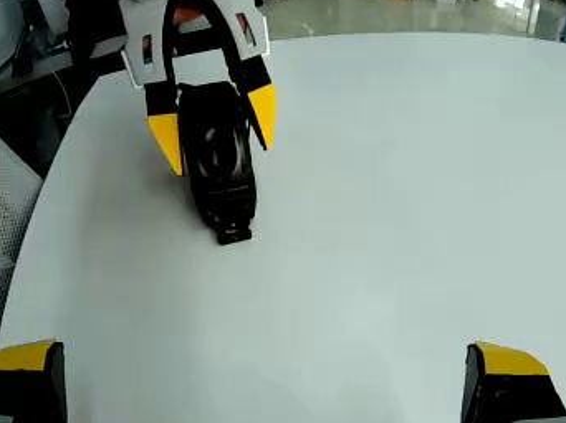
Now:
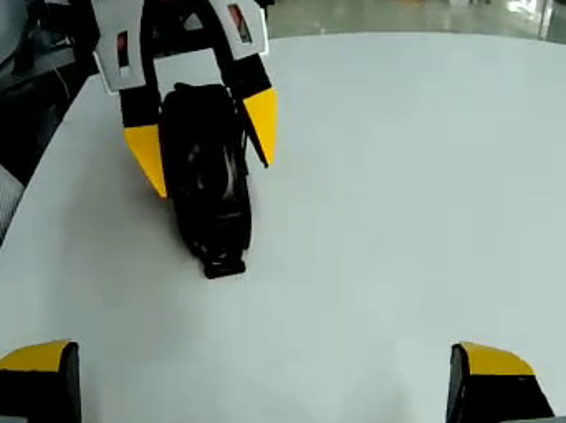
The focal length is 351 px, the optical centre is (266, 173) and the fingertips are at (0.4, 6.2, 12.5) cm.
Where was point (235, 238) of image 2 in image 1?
[244, 209]
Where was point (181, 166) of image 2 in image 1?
[198, 145]
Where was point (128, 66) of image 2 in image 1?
[151, 64]
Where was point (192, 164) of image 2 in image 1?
[209, 142]
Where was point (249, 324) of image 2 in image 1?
[251, 310]
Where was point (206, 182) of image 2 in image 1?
[219, 159]
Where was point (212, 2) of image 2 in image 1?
[223, 11]
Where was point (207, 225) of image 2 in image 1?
[220, 198]
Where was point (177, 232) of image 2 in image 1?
[193, 206]
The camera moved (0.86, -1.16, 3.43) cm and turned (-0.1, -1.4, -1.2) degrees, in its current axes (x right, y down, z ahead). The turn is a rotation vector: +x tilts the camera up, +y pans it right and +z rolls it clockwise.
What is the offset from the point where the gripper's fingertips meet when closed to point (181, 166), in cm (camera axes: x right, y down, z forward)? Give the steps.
In image 1: (198, 145)
Lens distortion: small
Corrected for the turn = (198, 145) rotated by (0.1, 1.4, 1.2) degrees = (207, 143)
Disparity in x = 207 - 181 = 26 px
Pixels from centre = 207 - 266 = -59 px
Depth = (focal length * move right - pixels from centre * move ahead) / disparity = (351 * 0.86 - (-59) * 3.43) / 26 = (301.86 - (-202.37)) / 26 = 504.23 / 26 = 19.4 cm
Right of the camera = (x - centre x) * depth / focal length = (181 - 266) * 19.4 / 351 = -4.7 cm
Down from the camera = (y - centre y) * depth / focal length = (166 - 173) * 19.4 / 351 = -0.4 cm
Offset = (right, down, depth) - fingertips = (-4.7, -0.4, 19.4) - (0.4, 6.2, 12.5) = (-5.1, -6.6, 6.9) cm
Between the fingers? no
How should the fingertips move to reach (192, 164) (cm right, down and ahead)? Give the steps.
In image 1: (209, 142)
Lens distortion: small
Corrected for the turn = (209, 142) rotated by (0.1, 1.4, 1.2) degrees = (218, 140)
Disparity in x = 218 - 192 = 26 px
Pixels from centre = 218 - 266 = -48 px
Depth = (focal length * move right - pixels from centre * move ahead) / disparity = (351 * 0.86 - (-48) * 3.43) / 26 = (301.86 - (-164.64)) / 26 = 466.5 / 26 = 17.9 cm
Right of the camera = (x - centre x) * depth / focal length = (192 - 266) * 17.9 / 351 = -3.8 cm
Down from the camera = (y - centre y) * depth / focal length = (164 - 173) * 17.9 / 351 = -0.5 cm
Offset = (right, down, depth) - fingertips = (-3.8, -0.5, 17.9) - (0.4, 6.2, 12.5) = (-4.2, -6.7, 5.4) cm
Between the fingers? no
